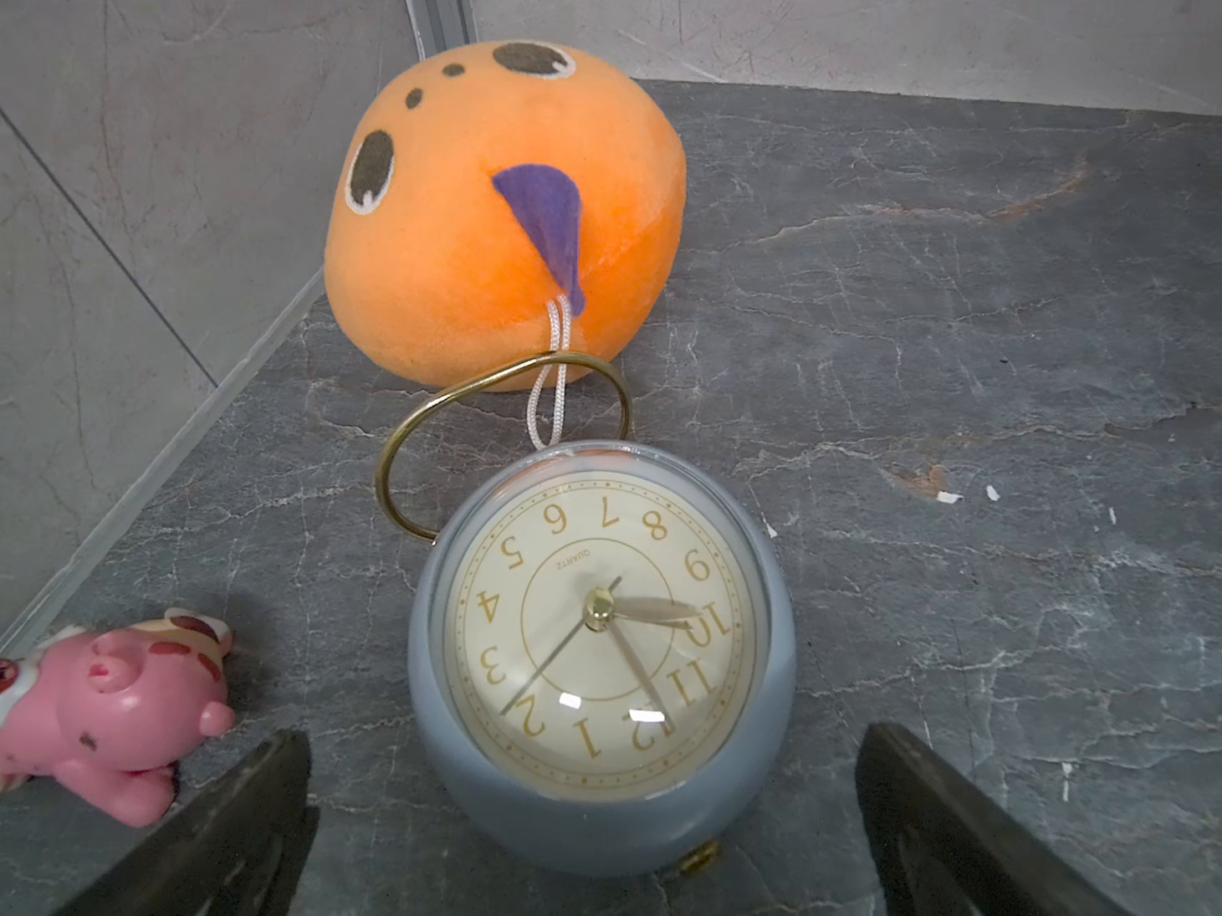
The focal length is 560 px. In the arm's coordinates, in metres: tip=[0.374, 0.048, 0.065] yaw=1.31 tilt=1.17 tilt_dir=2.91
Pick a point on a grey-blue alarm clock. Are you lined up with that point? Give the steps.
Grey-blue alarm clock: pixel (603, 652)
Where the gripper would land if lowered straight down: (589, 784)
Error right in the image ≈ 0.002 m
Error up in the image ≈ 0.023 m
Image right, in the arm's axes = (cos(yaw), sin(yaw)) = (cos(1.31), sin(1.31)) = (0.258, 0.966)
Image up, in the arm's axes = (-sin(yaw), cos(yaw)) = (-0.966, 0.258)
Move = error right · image right + error up · image up = 0.002 · (0.258, 0.966) + 0.023 · (-0.966, 0.258) = (-0.022, 0.008) m
Goal = tip + move = (0.374, 0.048) + (-0.022, 0.008) = (0.352, 0.056) m
Length of the move = √((-0.022)² + 0.008²) = 0.023 m
Lined up (within 0.02 m)? 0.023 ≥ 0.02, so no
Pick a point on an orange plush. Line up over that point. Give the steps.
Orange plush: pixel (507, 211)
Where the gripper would land if lowered straight down: (589, 784)
Error right in the image ≈ -0.018 m
Error up in the image ≈ 0.115 m
Image right, in the arm's axes = (cos(yaw), sin(yaw)) = (cos(1.31), sin(1.31)) = (0.258, 0.966)
Image up, in the arm's axes = (-sin(yaw), cos(yaw)) = (-0.966, 0.258)
Move = error right · image right + error up · image up = -0.018 · (0.258, 0.966) + 0.115 · (-0.966, 0.258) = (-0.116, 0.012) m
Goal = tip + move = (0.374, 0.048) + (-0.116, 0.012) = (0.258, 0.060) m
Length of the move = √((-0.116)² + 0.012²) = 0.117 m
Lined up already (within 0.02 m)? 0.117 ≥ 0.02, so no
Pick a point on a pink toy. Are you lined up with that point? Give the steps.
Pink toy: pixel (105, 723)
Where the gripper would land if lowered straight down: (589, 784)
Error right in the image ≈ -0.113 m
Error up in the image ≈ 0.016 m
Image right, in the arm's axes = (cos(yaw), sin(yaw)) = (cos(1.31), sin(1.31)) = (0.258, 0.966)
Image up, in the arm's axes = (-sin(yaw), cos(yaw)) = (-0.966, 0.258)
Move = error right · image right + error up · image up = -0.113 · (0.258, 0.966) + 0.016 · (-0.966, 0.258) = (-0.045, -0.105) m
Goal = tip + move = (0.374, 0.048) + (-0.045, -0.105) = (0.329, -0.057) m
Length of the move = √((-0.045)² + (-0.105)²) = 0.114 m
Lined up (within 0.02 m)? 0.114 ≥ 0.02, so no
